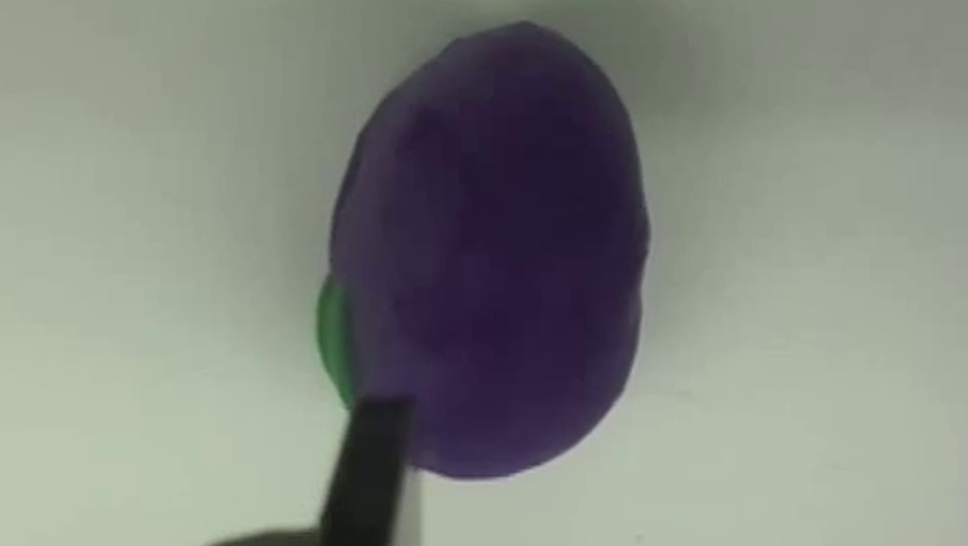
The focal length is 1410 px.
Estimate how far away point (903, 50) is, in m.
0.311
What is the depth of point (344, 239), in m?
0.269
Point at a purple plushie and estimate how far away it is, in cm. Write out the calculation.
Position in the image: (486, 220)
Opposite edges: (464, 478), (510, 26)
Size in the image = √((510 − 464)² + (478 − 26)²) = 454 px
Physical size ≈ 8.6 cm
Depth = focal length × physical size ÷ size in the image = 1410 × 8.6 ÷ 454 = 26.7 cm
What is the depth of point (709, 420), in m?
0.324
